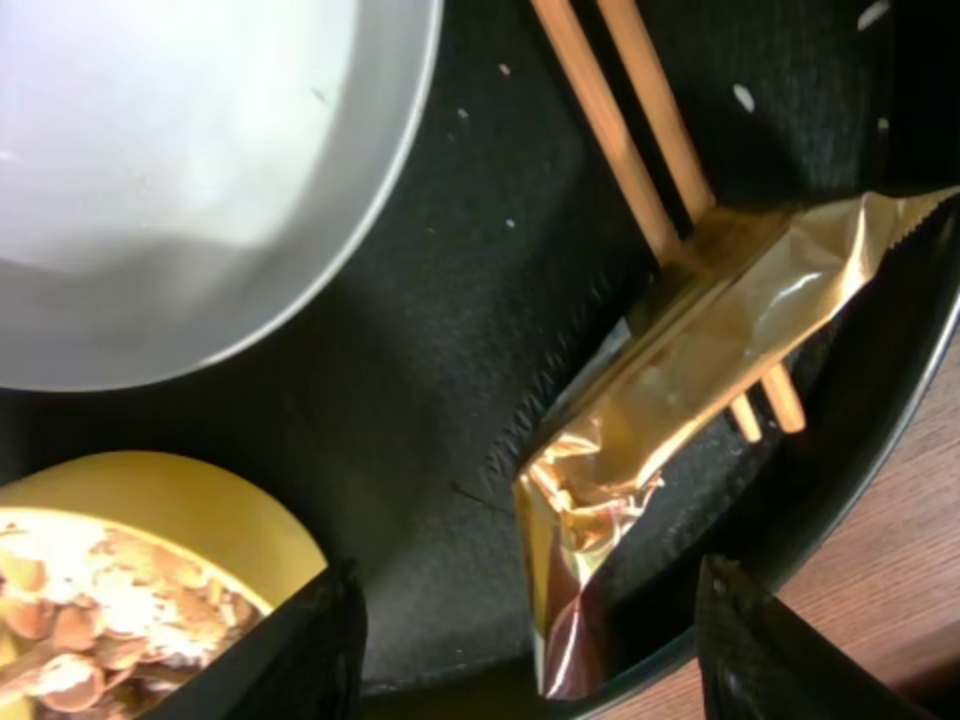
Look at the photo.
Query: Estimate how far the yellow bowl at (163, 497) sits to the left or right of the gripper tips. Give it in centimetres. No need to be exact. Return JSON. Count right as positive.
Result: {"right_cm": -9}
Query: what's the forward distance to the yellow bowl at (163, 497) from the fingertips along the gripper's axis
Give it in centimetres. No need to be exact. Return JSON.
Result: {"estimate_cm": 6}
